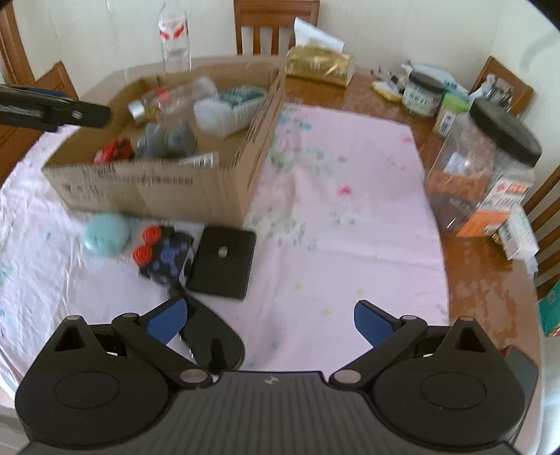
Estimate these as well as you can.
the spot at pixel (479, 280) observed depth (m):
0.216
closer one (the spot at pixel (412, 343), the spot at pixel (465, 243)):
spot at pixel (412, 343)
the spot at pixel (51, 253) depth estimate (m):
0.234
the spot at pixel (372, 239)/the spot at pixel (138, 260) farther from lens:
spot at pixel (372, 239)
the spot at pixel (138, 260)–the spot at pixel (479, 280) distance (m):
0.343
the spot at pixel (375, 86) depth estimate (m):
0.441
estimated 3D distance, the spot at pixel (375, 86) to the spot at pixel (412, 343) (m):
0.539
